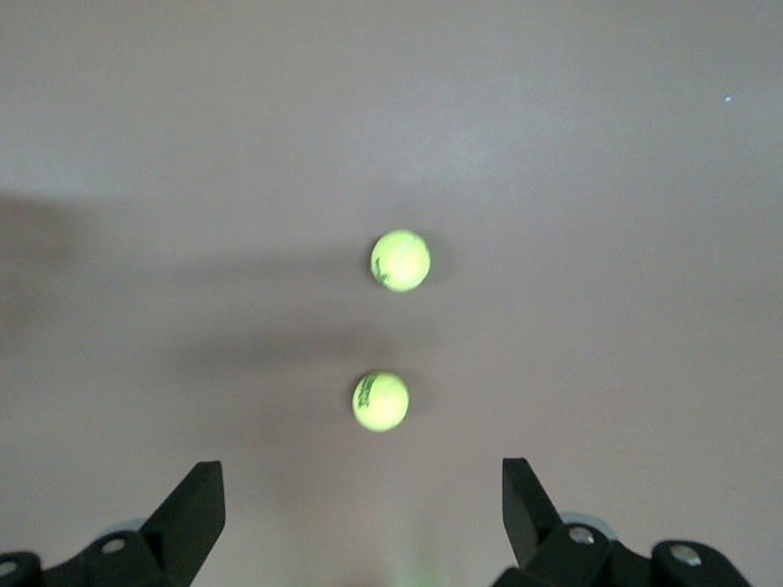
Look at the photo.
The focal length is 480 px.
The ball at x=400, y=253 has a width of 0.066 m.
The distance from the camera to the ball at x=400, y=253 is 0.522 m.
